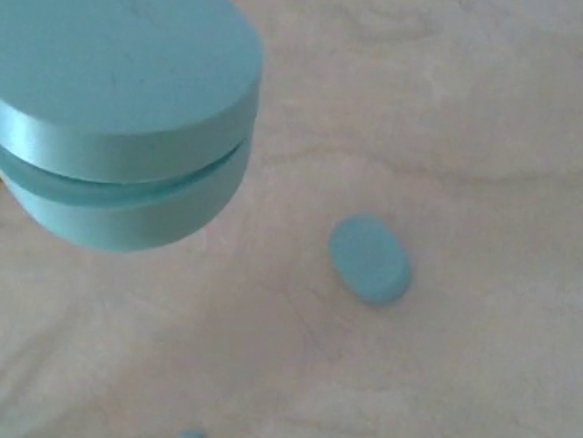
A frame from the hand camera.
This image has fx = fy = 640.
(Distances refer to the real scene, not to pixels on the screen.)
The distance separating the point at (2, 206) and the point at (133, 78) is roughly 599 millimetres.
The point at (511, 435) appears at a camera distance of 345 millimetres.
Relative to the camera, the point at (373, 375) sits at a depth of 390 millimetres.
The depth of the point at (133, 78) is 80 millimetres.
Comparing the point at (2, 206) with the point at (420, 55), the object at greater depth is the point at (2, 206).
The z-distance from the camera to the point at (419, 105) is 473 millimetres.
